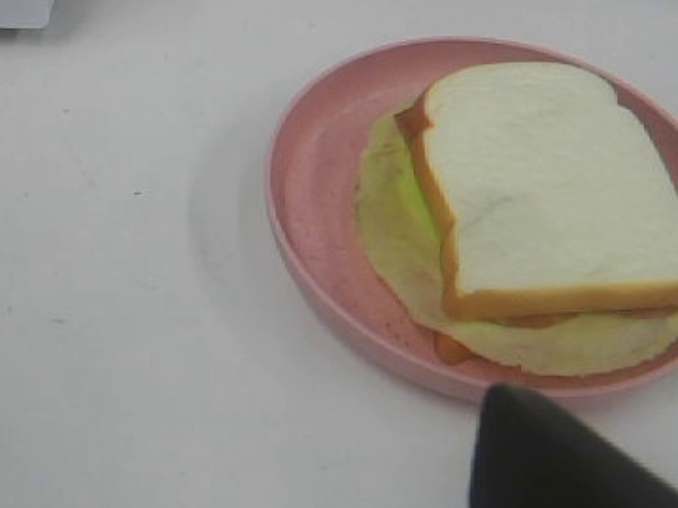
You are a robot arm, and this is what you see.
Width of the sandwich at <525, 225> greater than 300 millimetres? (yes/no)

No

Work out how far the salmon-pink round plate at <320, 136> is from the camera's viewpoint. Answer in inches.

About 18.6 inches

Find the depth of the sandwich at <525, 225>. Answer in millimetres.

About 388 millimetres

